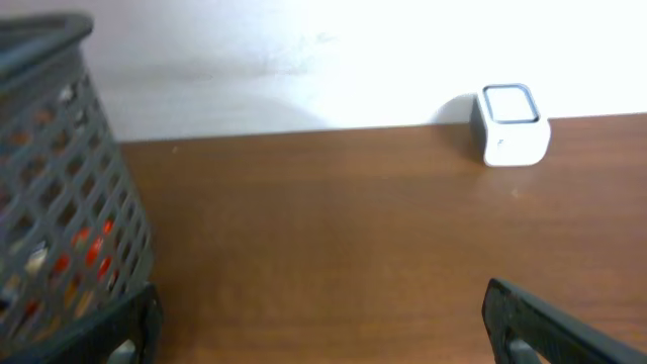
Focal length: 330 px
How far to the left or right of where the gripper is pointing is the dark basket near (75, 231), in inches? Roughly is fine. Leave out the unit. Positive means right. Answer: -8
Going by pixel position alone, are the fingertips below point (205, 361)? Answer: no
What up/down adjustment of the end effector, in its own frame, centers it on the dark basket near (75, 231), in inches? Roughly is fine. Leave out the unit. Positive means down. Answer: 3
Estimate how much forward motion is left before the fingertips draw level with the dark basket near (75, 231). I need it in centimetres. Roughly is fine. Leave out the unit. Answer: 15
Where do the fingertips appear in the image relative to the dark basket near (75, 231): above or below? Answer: below
